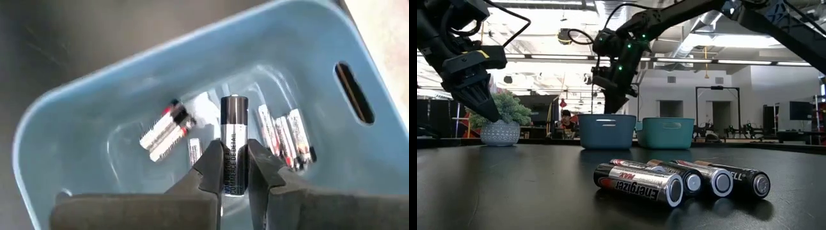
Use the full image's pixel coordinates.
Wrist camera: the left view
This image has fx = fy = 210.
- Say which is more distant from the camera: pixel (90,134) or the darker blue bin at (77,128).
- Pixel (90,134)
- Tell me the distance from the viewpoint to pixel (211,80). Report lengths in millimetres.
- 194 millimetres
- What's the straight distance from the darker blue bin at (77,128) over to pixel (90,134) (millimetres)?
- 23 millimetres
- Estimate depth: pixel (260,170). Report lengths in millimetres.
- 72 millimetres
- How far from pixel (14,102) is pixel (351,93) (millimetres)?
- 276 millimetres
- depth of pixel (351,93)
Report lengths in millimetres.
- 146 millimetres
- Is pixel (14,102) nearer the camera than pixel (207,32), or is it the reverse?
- Pixel (207,32)
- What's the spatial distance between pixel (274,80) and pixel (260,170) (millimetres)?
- 146 millimetres
